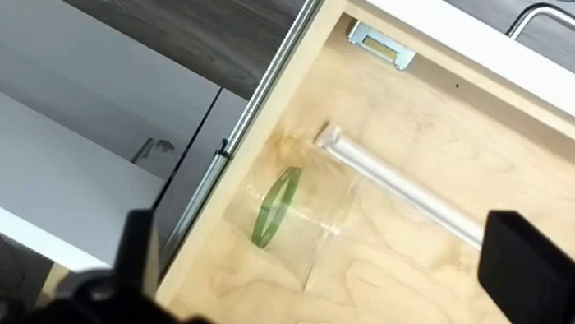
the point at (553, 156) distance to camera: 47.9 cm
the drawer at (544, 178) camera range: 48.6 cm
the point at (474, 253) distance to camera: 51.6 cm
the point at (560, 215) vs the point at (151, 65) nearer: the point at (560, 215)
